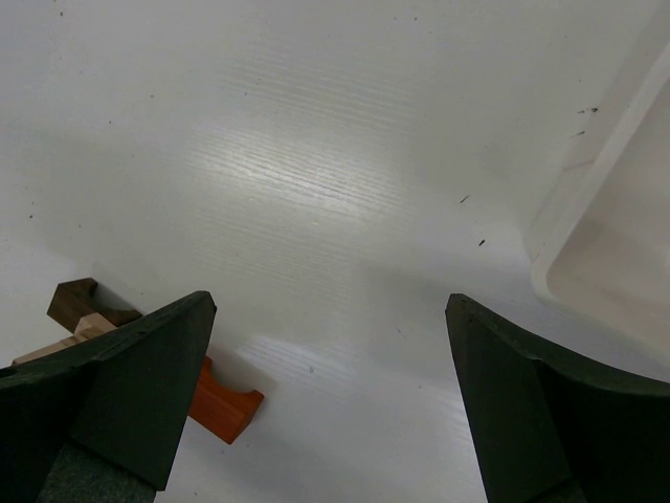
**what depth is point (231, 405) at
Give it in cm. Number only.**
28.7

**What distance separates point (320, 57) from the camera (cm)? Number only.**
27.6

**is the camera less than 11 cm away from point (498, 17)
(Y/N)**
N.

